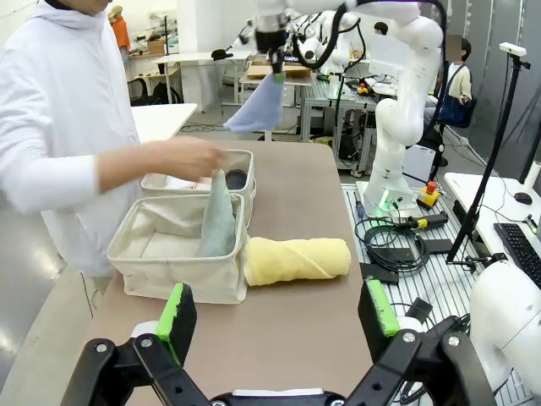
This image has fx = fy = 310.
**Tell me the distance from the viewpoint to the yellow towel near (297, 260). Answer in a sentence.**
The camera sees the yellow towel near (297, 260) at a depth of 634 mm.

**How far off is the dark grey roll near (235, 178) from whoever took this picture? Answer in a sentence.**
From where the picture was taken, the dark grey roll near (235, 178) is about 874 mm away.

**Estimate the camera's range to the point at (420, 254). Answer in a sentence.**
The camera is separated from the point at (420, 254) by 920 mm.

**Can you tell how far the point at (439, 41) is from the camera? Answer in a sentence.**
In camera coordinates, the point at (439, 41) has a depth of 683 mm.

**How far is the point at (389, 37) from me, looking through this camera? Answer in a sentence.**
Seen from the camera, the point at (389, 37) lies at a depth of 2174 mm.

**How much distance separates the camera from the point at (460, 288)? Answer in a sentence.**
The photo places the point at (460, 288) at a depth of 818 mm.

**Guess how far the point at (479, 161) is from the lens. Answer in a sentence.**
The point at (479, 161) lies at roughly 3279 mm from the camera.

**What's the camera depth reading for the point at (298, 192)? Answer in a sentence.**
The distance between the lens and the point at (298, 192) is 962 mm.

